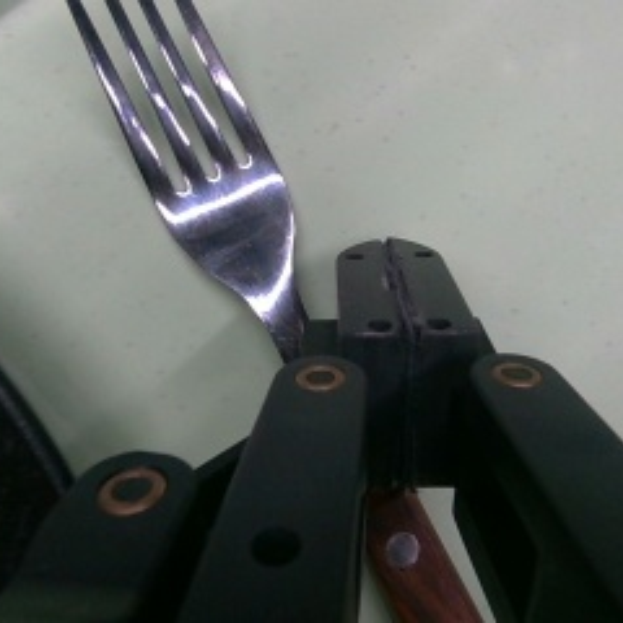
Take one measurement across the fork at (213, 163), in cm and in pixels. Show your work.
True span: about 2.5 cm
Edges: (152, 194), (264, 138)
Apparent span = sqrt((264 - 152)^2 + (194 - 138)^2) = 125 px
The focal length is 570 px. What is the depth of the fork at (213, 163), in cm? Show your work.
Distance = focal length * true span / apparent span = 570 * 2.5 / 125 = 11.4 cm
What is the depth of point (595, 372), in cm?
11.7
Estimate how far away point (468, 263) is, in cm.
11.6
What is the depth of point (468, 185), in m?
0.118
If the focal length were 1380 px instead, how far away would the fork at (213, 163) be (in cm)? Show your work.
Distance = focal length * true span / apparent span = 1380 * 2.5 / 125 = 27.6 cm
